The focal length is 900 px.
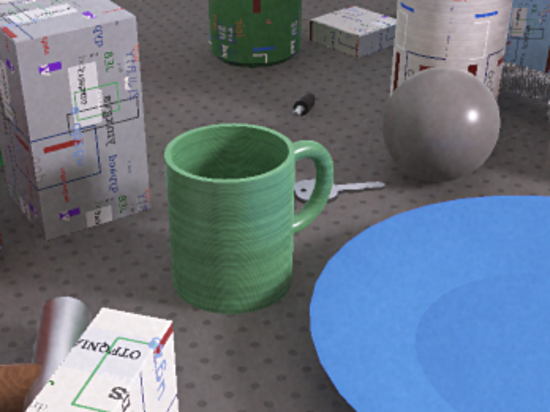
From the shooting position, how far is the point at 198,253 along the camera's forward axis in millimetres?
465

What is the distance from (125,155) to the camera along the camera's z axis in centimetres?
54.7

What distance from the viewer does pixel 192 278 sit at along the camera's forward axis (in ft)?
1.561

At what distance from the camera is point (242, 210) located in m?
0.448

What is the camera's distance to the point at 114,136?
0.537 m

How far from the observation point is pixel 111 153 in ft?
1.773

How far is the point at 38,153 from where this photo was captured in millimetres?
513

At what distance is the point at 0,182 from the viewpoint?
606mm

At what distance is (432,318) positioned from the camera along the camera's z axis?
0.472m
